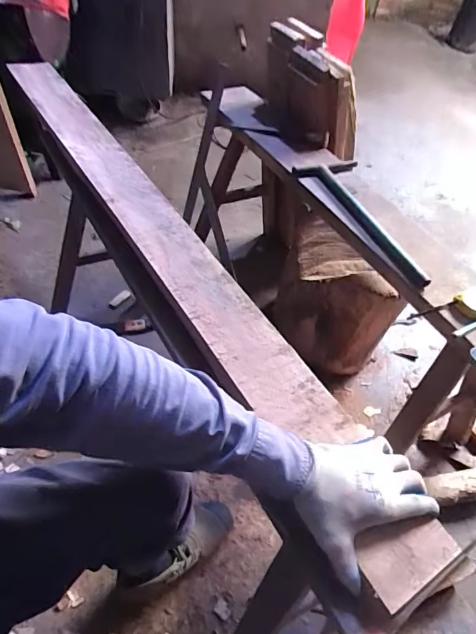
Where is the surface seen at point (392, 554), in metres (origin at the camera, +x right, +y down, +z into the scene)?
(0.156, 0.241, 0.402)

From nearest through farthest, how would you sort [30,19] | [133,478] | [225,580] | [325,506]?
[325,506]
[133,478]
[225,580]
[30,19]

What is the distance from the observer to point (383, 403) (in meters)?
1.166

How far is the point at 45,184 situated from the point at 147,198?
3.482ft

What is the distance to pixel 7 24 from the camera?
4.268 feet

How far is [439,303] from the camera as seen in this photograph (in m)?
0.750

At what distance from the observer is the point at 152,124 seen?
2.111 metres

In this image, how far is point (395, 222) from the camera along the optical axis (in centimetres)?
89.2

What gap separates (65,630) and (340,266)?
3.199ft

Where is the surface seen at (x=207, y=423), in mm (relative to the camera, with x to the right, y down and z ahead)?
(-27, 96, 365)

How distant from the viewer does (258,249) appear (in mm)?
1565

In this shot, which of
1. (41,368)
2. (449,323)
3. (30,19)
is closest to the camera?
(41,368)

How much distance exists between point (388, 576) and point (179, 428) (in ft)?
0.832

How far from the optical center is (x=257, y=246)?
5.129ft

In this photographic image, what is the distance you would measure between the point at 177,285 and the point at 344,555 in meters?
0.418

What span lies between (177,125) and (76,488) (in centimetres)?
196.7

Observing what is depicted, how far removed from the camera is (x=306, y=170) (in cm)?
99.2

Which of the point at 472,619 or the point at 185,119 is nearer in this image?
the point at 472,619

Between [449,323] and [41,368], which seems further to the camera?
[449,323]

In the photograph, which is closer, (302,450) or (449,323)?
(302,450)

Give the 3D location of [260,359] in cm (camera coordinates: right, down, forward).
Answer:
(2.9, 5.9, 55.0)

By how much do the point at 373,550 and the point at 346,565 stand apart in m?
0.035

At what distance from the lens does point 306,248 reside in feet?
3.477
